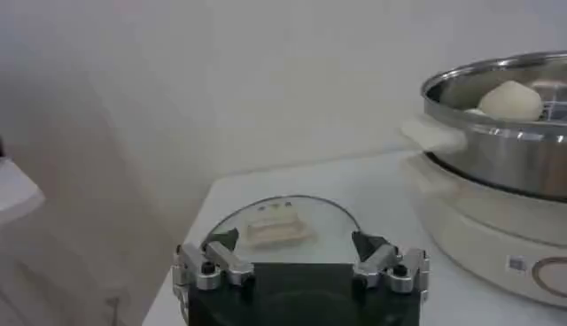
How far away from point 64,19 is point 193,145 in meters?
0.387

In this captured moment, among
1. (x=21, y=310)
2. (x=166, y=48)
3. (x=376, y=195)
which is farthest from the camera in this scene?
(x=21, y=310)

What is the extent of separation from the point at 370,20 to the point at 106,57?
0.589 meters

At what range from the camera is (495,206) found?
30.5cm

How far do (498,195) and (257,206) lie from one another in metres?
0.414

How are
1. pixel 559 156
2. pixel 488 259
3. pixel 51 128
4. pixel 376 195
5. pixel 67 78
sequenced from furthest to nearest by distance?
1. pixel 51 128
2. pixel 67 78
3. pixel 376 195
4. pixel 488 259
5. pixel 559 156

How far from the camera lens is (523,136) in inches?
10.15

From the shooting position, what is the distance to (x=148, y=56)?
0.658m

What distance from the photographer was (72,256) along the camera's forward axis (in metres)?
1.001

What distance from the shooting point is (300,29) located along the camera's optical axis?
1.967ft

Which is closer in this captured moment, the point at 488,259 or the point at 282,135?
the point at 488,259

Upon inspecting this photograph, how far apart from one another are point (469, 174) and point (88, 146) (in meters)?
0.871

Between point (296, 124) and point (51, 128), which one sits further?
point (51, 128)

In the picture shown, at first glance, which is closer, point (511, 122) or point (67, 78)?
point (511, 122)

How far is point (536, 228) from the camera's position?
0.287 metres

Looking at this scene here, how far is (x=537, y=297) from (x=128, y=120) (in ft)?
2.728

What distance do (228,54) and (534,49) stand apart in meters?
0.623

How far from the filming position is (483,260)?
34.5 centimetres

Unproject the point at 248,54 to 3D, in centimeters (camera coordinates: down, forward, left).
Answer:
(-23.7, 63.4, 7.2)

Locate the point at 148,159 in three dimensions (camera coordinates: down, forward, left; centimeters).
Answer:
(-1.2, 78.5, 35.9)

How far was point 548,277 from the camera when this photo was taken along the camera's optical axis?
303mm

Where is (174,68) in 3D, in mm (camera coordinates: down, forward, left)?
(-217, 665, 243)

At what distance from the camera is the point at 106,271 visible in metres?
1.020
